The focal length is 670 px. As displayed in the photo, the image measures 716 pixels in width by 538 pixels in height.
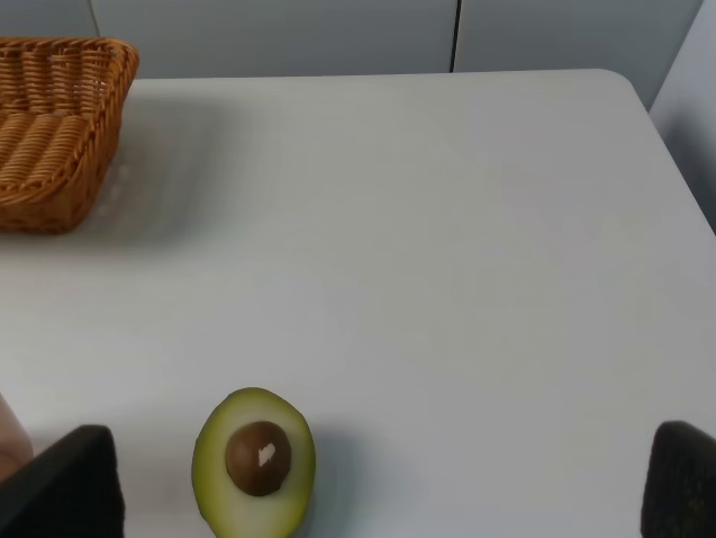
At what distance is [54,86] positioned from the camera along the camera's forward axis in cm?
60.8

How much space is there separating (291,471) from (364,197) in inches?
10.19

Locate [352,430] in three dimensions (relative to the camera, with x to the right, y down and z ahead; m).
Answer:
(-0.003, 0.098, 0.412)

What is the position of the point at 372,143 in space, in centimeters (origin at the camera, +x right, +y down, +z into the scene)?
(1.3, -11.1, 60.3)

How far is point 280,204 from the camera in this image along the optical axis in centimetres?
54.9

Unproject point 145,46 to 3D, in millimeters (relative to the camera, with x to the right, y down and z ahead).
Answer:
(-235, -246, 757)

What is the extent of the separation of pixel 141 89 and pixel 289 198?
0.218 meters

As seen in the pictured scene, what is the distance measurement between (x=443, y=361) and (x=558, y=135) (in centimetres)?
27.4

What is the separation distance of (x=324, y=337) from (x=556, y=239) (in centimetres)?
20.0

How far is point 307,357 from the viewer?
448 millimetres

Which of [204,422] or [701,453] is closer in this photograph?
[701,453]

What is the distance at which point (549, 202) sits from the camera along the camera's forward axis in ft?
1.810

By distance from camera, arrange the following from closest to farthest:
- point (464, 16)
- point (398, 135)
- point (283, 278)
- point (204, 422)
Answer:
point (204, 422) < point (283, 278) < point (398, 135) < point (464, 16)

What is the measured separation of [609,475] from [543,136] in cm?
32.2

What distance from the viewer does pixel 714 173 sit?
0.662m

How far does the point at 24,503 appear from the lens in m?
0.091

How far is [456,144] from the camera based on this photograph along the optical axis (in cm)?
60.2

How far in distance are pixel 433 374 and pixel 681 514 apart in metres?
0.335

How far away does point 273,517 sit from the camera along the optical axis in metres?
0.348

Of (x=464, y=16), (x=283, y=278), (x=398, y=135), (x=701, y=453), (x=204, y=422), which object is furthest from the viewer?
(x=464, y=16)

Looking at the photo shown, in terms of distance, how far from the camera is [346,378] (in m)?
0.437

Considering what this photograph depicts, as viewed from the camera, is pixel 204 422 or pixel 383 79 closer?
pixel 204 422

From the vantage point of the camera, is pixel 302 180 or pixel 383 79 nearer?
pixel 302 180
